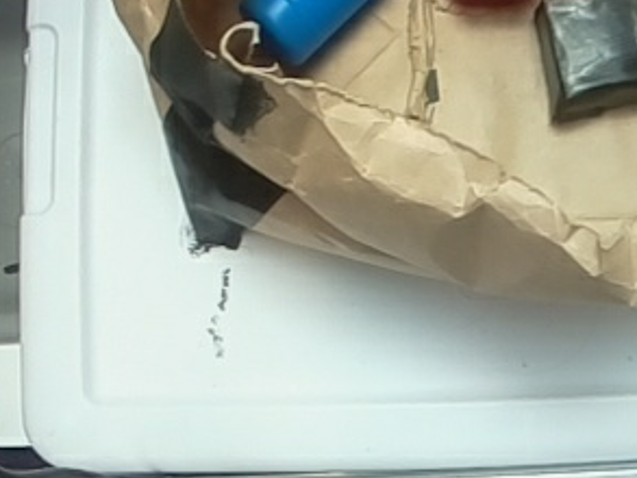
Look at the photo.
I want the one farther from the camera, the spot at (x=338, y=196) or the spot at (x=581, y=420).
spot at (x=581, y=420)
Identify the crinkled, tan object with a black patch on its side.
It is a brown paper bag.
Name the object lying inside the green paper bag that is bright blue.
The bag is brown, not green; the blue object looks like a cylinder.
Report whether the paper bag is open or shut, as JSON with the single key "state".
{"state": "open"}
From this vantage point, how far off is the brown paper nest at (x=479, y=190) (cm)? Number only.
17.4
